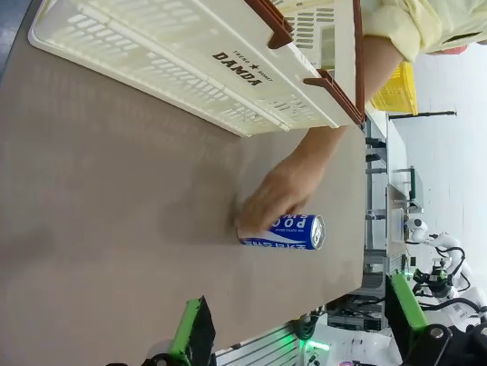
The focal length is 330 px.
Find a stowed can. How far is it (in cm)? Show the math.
Position in the image: (302, 232)
Edge pixels: (282, 216), (282, 247)
Apparent size = 247 - 216 = 31 px
Actual size ≈ 4.5 cm
Distance = focal length × actual size / apparent size = 330 × 4.5 / 31 = 47.9 cm
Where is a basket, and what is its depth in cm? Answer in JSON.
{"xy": [159, 32], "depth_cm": 23.3}
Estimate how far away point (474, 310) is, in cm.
106.3
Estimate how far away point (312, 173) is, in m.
0.51
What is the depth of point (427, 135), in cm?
443.4
